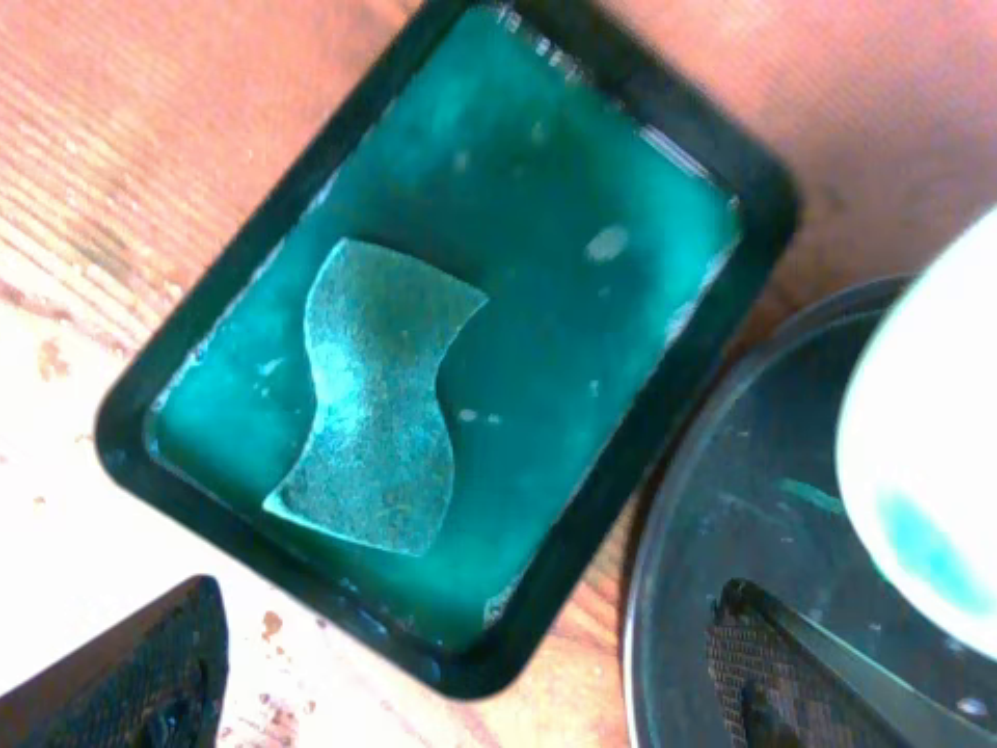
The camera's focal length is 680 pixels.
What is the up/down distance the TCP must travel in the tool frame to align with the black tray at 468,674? 170 millimeters down.
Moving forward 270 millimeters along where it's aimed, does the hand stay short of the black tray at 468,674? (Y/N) N.
